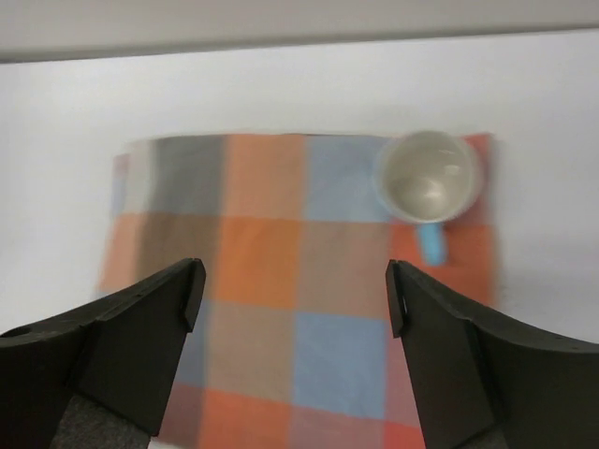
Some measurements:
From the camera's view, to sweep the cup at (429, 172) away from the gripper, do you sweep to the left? no
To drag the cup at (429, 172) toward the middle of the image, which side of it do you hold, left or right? left
